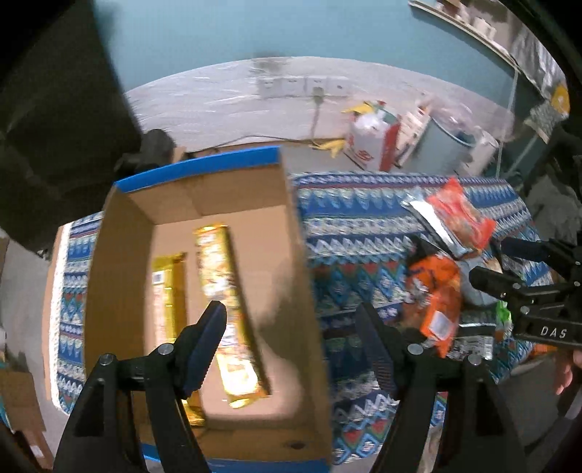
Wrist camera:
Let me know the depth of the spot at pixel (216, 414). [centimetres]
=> 19.9 cm.
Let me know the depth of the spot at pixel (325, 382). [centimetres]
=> 12.5 cm.
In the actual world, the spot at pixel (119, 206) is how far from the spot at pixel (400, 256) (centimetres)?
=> 39.7 cm.
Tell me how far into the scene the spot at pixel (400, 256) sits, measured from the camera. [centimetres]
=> 29.8 cm.
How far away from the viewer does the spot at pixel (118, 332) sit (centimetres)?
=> 19.2 cm.
